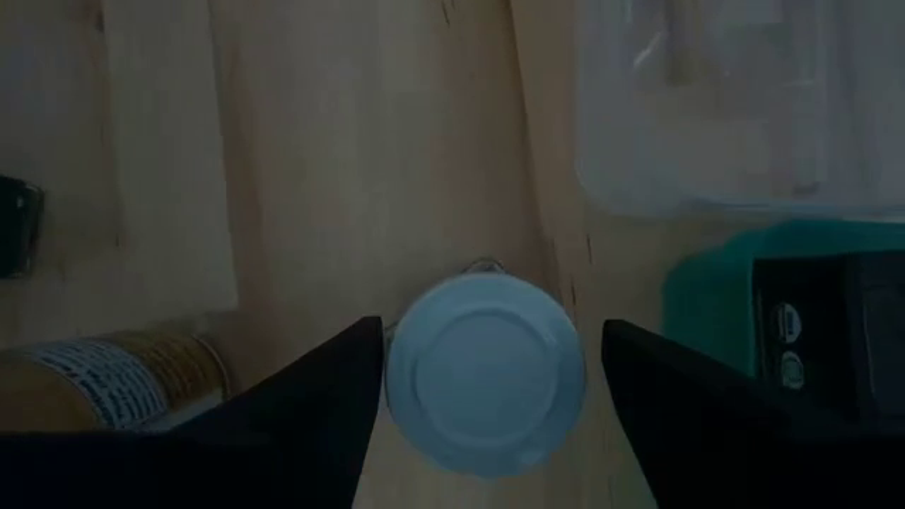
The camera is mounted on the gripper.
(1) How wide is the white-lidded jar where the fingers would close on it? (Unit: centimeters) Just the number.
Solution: 4.2
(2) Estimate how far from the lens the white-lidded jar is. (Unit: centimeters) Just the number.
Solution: 9.4
